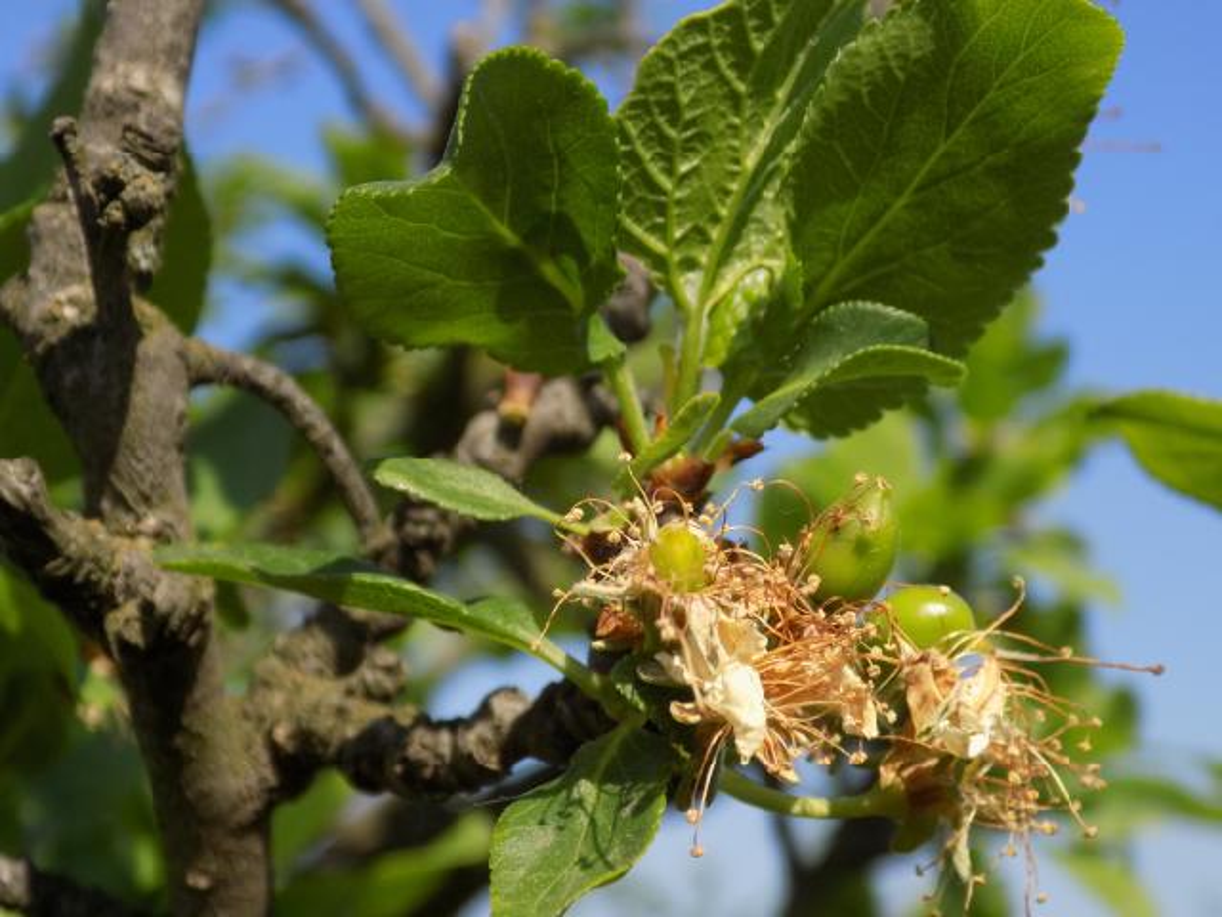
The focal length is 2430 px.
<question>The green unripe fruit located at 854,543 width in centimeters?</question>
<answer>0.7 centimetres</answer>
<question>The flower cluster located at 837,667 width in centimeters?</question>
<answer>3.1 centimetres</answer>
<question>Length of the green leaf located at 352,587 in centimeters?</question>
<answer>2.8 centimetres</answer>
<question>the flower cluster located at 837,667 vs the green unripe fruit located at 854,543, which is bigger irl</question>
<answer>the flower cluster</answer>
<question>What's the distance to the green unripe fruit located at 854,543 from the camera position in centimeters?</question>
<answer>18.1 centimetres</answer>
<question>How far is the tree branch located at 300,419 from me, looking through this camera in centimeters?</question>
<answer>20.2 centimetres</answer>
